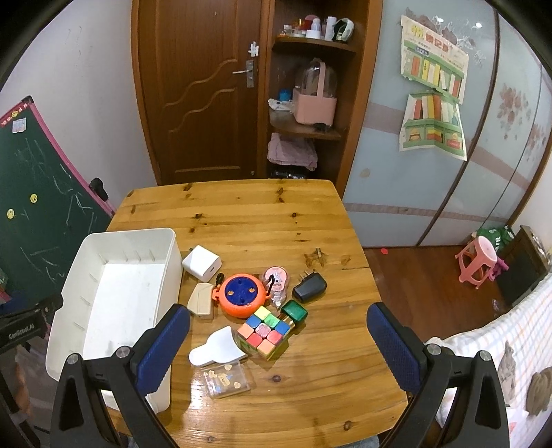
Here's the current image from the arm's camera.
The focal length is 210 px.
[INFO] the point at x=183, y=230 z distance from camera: 18.2 in
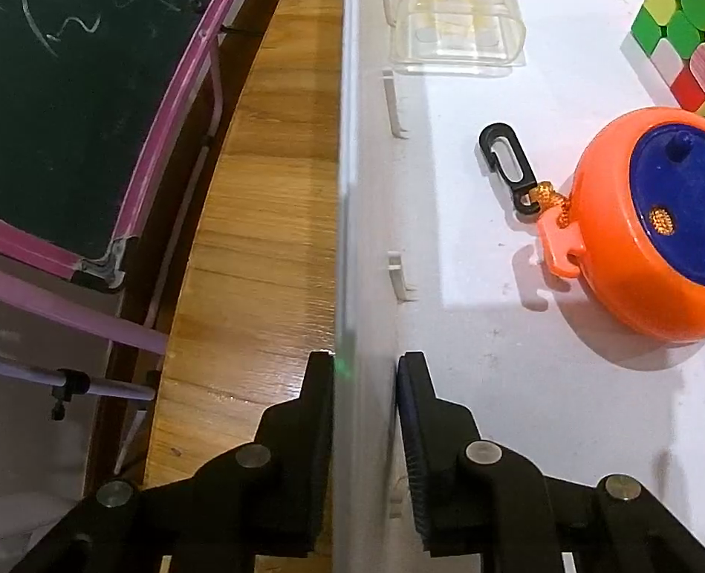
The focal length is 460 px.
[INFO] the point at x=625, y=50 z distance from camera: 6.3 in
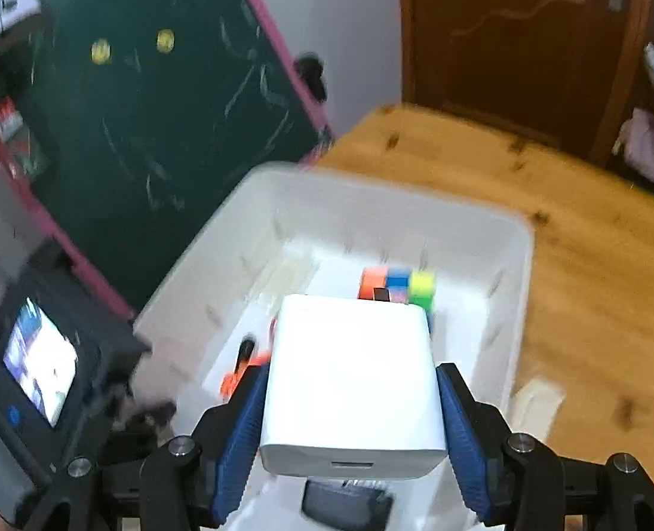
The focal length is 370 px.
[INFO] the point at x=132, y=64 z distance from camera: 16.7 in
